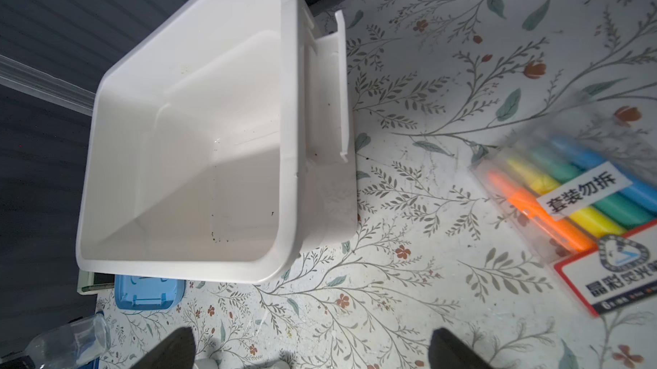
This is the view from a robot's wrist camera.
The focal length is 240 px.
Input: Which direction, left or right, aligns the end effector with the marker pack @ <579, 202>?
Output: With the gripper as reference, the marker pack @ <579, 202> sits to the right.
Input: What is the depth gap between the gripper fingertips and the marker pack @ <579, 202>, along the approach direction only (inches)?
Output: The gripper's remaining advance to be level with the marker pack @ <579, 202> is 4.0 inches.
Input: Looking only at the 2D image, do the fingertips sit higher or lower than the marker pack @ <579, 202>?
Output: The fingertips are lower in the 2D image.
